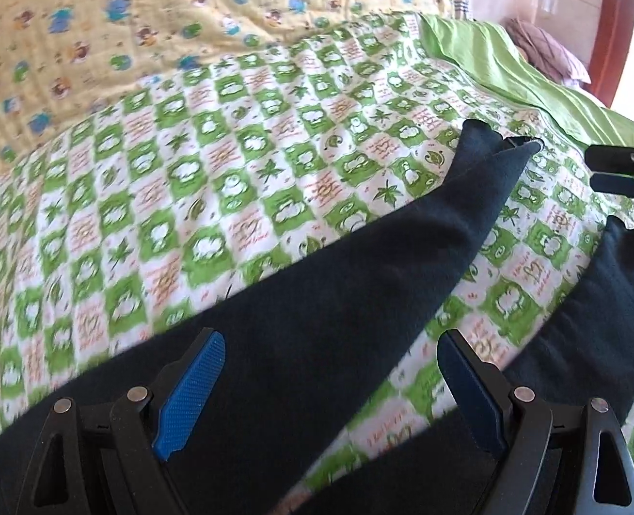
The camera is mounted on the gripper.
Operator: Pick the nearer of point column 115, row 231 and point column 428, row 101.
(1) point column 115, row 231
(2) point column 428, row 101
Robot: (1)
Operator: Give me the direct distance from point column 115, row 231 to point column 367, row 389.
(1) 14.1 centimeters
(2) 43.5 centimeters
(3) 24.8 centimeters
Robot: (3)
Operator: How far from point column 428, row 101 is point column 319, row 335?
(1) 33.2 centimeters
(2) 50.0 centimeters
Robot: (1)
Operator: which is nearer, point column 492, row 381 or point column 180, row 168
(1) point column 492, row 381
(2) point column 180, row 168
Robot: (1)
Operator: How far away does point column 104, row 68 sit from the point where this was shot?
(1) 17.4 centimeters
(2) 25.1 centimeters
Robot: (2)
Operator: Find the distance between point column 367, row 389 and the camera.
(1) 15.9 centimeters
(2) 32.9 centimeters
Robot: (1)
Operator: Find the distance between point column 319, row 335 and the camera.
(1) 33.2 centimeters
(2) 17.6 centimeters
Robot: (2)
